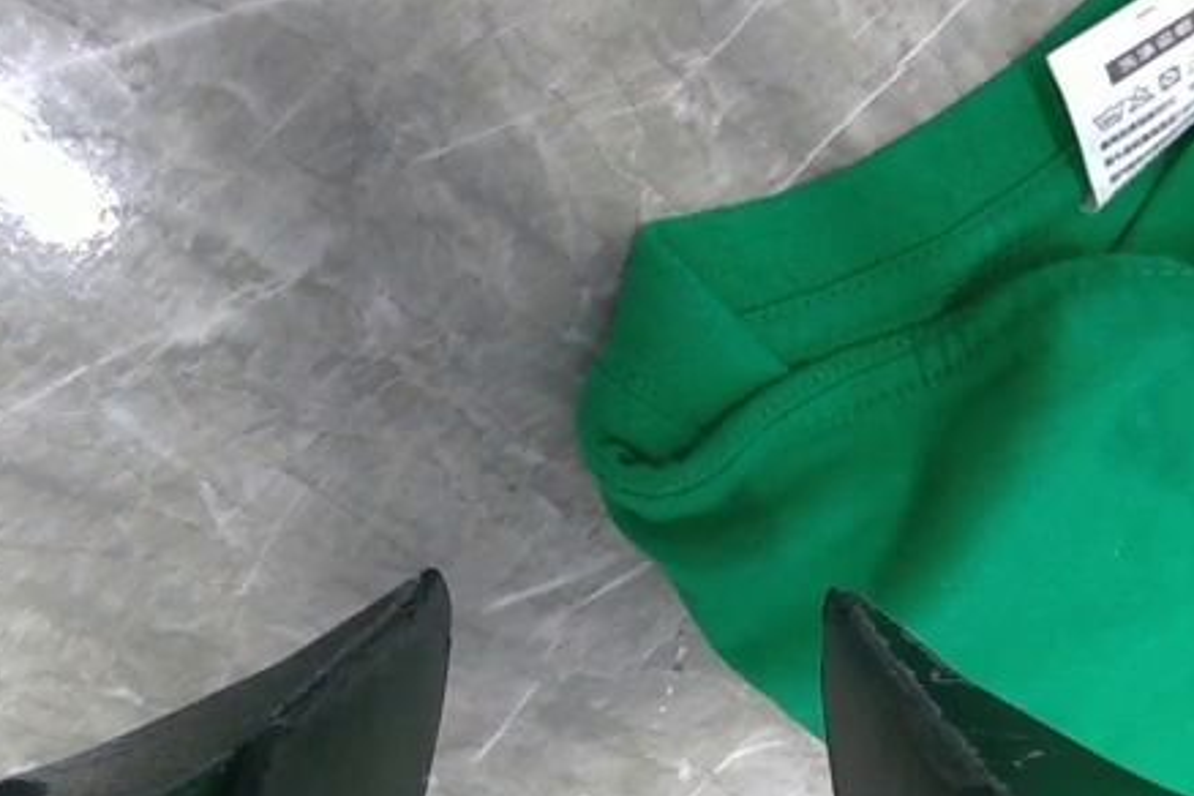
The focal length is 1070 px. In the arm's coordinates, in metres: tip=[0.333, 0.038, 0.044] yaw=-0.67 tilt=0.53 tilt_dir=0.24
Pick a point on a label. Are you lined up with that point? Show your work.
Label: at (1143, 77)
Spot straight below the gripper: (570, 496)
Offset right in the image ≈ 0.087 m
Offset up in the image ≈ 0.066 m
Image right, in the arm's axes = (cos(yaw), sin(yaw)) = (cos(-0.67), sin(-0.67)) = (0.784, -0.621)
Image up, in the arm's axes = (-sin(yaw), cos(yaw)) = (0.621, 0.784)
Move = offset right × image right + offset up × image up = 0.087 × (0.784, -0.621) + 0.066 × (0.621, 0.784) = (0.109, -0.002) m
Goal = tip + move = (0.333, 0.038) + (0.109, -0.002) = (0.442, 0.036) m
Length of the move = √(0.109² + (-0.002)²) = 0.109 m
Lined up (within 0.02 m)? 0.109 ≥ 0.02, so no
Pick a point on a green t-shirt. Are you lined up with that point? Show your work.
Green t-shirt: at (1184, 459)
Spot straight below the gripper: (570, 496)
Offset right in the image ≈ 0.105 m
Offset up in the image ≈ 0.003 m
Image right, in the arm's axes = (cos(yaw), sin(yaw)) = (cos(-0.67), sin(-0.67)) = (0.784, -0.621)
Image up, in the arm's axes = (-sin(yaw), cos(yaw)) = (0.621, 0.784)
Move = offset right × image right + offset up × image up = 0.105 × (0.784, -0.621) + 0.003 × (0.621, 0.784) = (0.084, -0.063) m
Goal = tip + move = (0.333, 0.038) + (0.084, -0.063) = (0.417, -0.025) m
Length of the move = √(0.084² + (-0.063)²) = 0.105 m
Lined up (within 0.02 m)? 0.105 ≥ 0.02, so no
